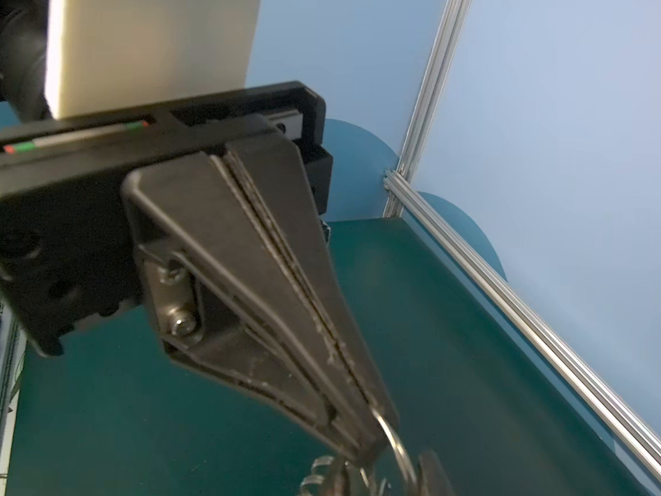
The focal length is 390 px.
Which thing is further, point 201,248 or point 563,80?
point 563,80

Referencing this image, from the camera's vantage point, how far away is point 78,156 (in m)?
0.093

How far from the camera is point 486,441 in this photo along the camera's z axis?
20.47 inches

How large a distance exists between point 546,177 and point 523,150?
68 millimetres

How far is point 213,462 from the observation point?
44.9 centimetres

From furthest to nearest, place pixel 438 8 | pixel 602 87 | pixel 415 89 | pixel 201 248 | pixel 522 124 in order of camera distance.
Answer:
pixel 415 89, pixel 438 8, pixel 522 124, pixel 602 87, pixel 201 248

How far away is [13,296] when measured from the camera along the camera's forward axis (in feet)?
0.324

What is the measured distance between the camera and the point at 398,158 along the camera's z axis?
942 millimetres

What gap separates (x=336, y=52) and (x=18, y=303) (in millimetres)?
753

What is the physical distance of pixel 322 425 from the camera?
0.323ft

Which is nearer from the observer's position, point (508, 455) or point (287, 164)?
point (287, 164)

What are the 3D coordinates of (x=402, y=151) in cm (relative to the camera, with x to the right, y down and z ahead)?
(18.1, -22.1, 93.3)

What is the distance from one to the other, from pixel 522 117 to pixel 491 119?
6.9cm

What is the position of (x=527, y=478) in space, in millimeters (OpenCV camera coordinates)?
(263, 286, 486)

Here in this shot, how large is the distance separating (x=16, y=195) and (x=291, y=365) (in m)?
0.063

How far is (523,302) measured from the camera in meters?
0.637

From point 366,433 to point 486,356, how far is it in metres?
0.640

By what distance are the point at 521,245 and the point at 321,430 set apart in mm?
682

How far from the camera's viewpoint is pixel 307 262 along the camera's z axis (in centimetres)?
9.4

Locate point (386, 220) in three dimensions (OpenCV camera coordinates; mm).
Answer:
(145, -65, 956)

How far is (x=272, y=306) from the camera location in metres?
0.088

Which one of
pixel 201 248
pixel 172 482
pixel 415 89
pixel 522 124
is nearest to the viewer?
pixel 201 248

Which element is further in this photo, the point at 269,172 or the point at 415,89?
the point at 415,89
